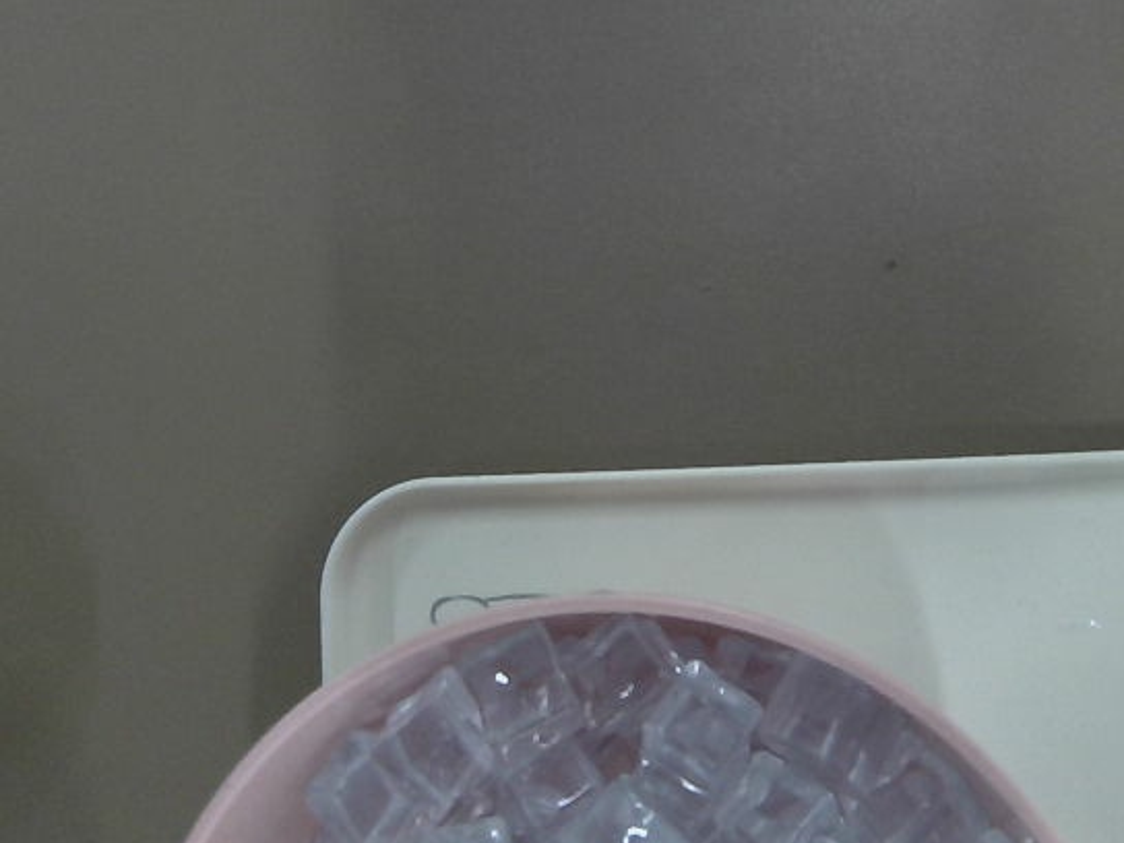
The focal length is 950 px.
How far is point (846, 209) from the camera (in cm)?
28.5
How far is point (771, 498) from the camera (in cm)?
28.2
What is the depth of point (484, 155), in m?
0.296
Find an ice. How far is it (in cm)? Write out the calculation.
Pixel: (525, 697)
Edge pixels: (482, 713), (565, 676)
Apparent span = sqrt((565 - 482)^2 + (713 - 676)^2) = 91 px
Physical span: about 2.1 cm
Depth = focal length * physical span / apparent span = 950 * 2.1 / 91 = 21.9 cm
